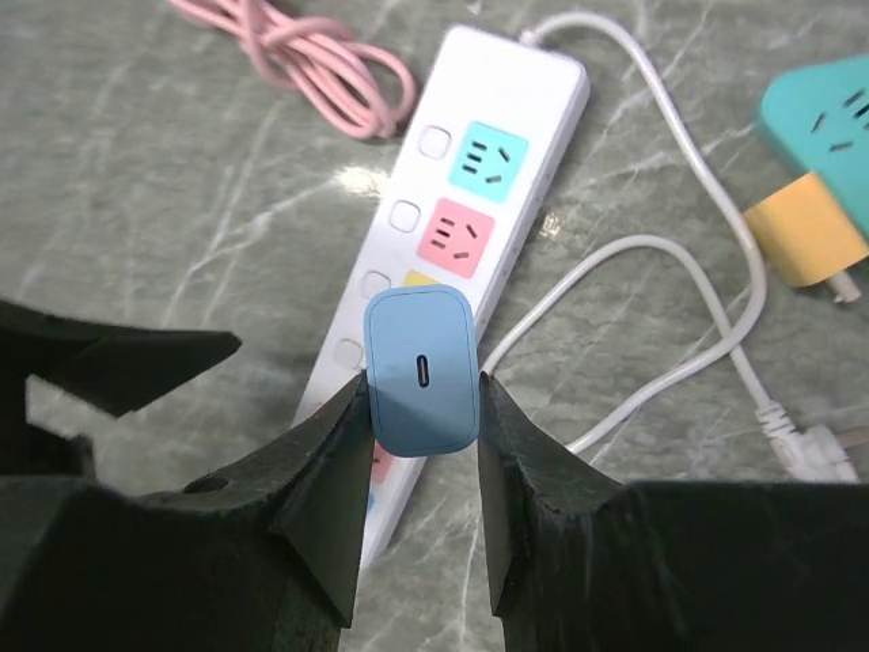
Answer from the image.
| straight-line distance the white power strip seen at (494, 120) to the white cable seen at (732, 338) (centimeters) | 16.0 |
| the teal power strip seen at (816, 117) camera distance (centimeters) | 22.7 |
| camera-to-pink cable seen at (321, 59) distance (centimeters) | 28.9 |
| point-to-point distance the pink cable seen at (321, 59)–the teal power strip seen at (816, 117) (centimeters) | 24.2 |
